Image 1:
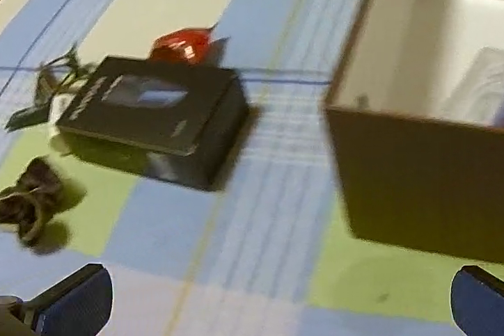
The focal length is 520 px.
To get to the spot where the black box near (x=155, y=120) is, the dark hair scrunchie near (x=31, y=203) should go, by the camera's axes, 86 millimeters right, 57 millimeters up and 18 millimeters forward.
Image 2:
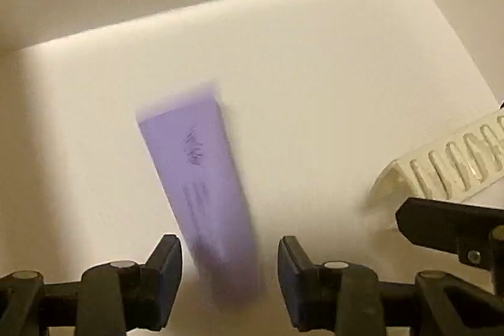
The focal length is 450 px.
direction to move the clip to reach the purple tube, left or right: left
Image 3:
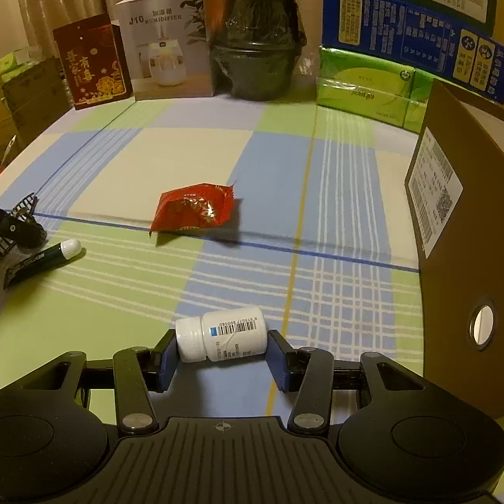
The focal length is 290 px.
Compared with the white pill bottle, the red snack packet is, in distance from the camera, farther.
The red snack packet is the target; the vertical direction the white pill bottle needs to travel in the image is up.
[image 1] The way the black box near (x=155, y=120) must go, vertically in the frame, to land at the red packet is up.
